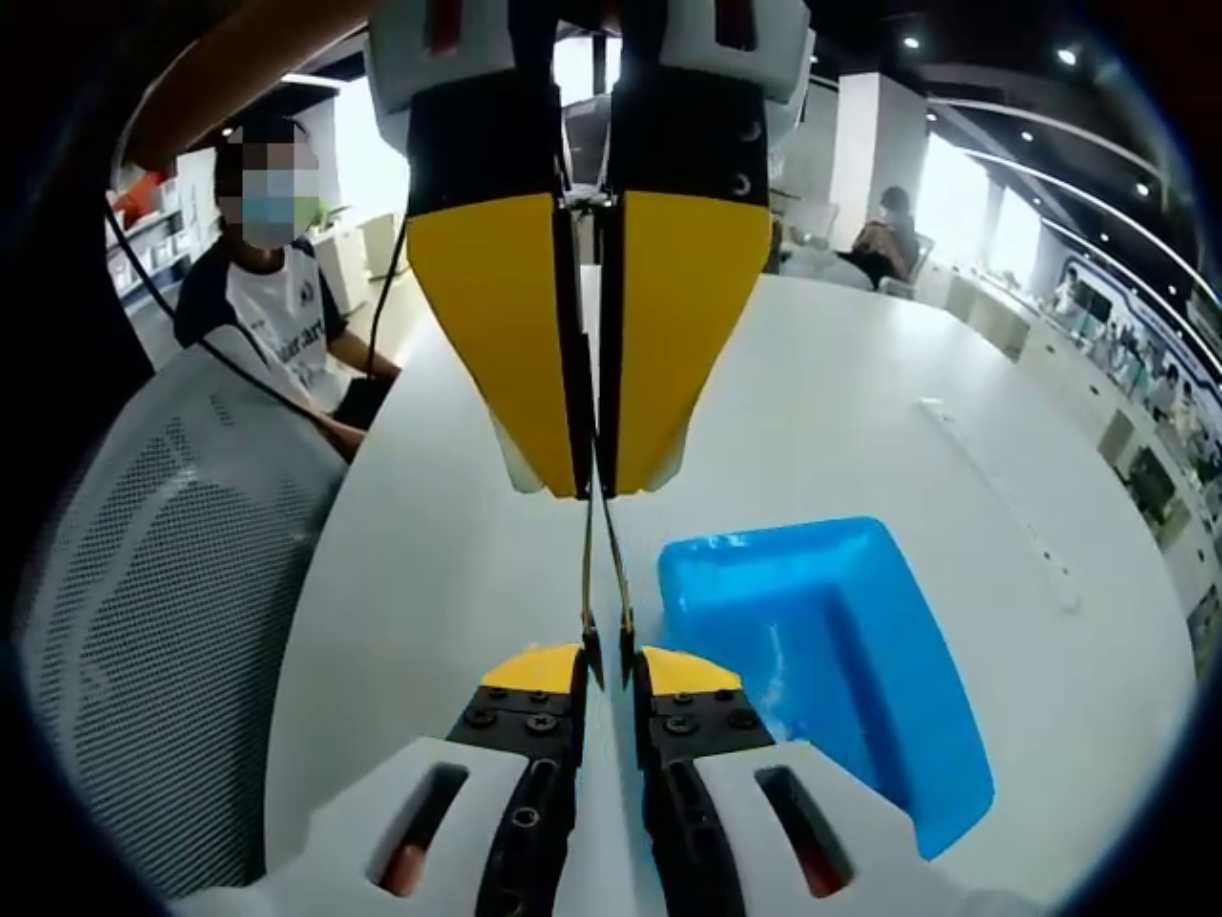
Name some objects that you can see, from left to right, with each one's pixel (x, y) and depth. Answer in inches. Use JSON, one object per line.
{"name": "white cabinet", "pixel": [340, 251], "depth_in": 86.3}
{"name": "white cabinet", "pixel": [380, 232], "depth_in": 111.1}
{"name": "blue plastic tray", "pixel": [827, 629], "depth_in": 7.2}
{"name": "gray mesh chair", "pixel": [888, 285], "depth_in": 61.6}
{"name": "white cabinet", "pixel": [932, 283], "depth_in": 78.7}

